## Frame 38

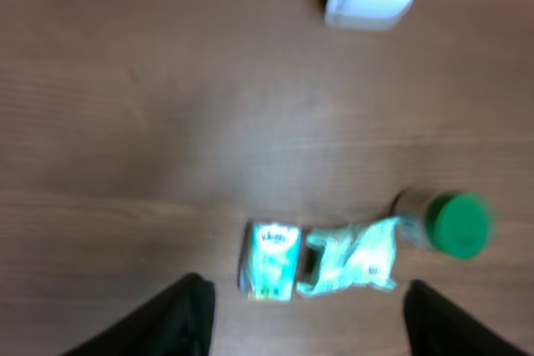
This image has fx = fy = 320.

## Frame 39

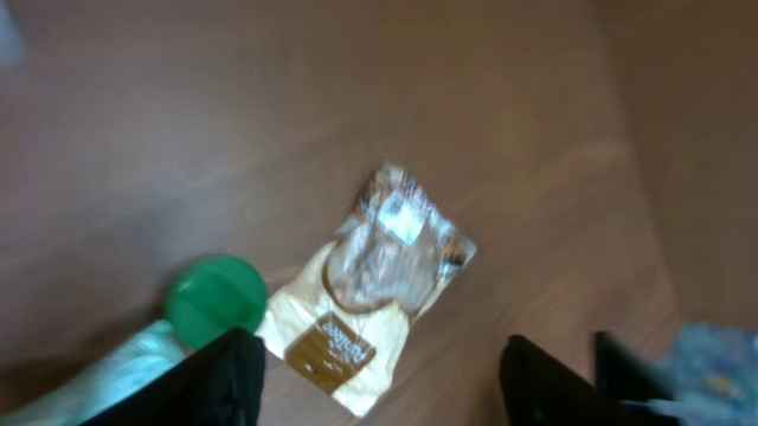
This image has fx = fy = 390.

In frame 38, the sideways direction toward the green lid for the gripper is right.
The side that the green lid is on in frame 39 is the left.
